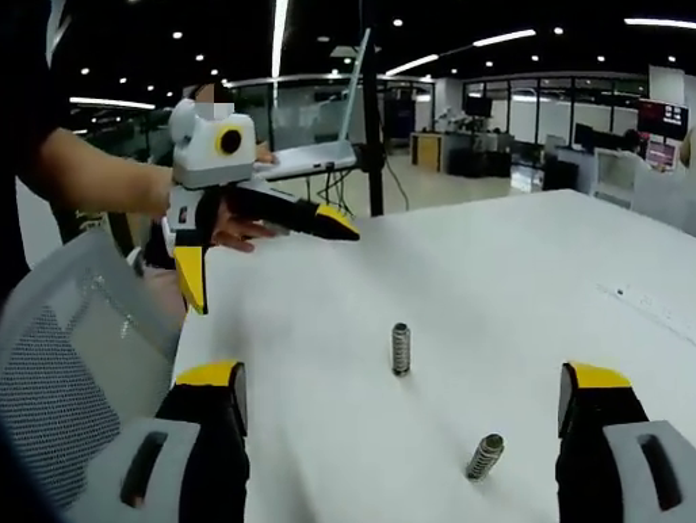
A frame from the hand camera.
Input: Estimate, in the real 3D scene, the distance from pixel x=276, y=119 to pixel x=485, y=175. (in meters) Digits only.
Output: 4.196
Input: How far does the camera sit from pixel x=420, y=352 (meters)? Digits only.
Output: 0.273
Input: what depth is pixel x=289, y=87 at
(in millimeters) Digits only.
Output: 4926
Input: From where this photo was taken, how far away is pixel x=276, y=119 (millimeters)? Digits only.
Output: 5132
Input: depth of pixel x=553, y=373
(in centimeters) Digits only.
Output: 21.0
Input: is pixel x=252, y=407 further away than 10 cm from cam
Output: Yes.
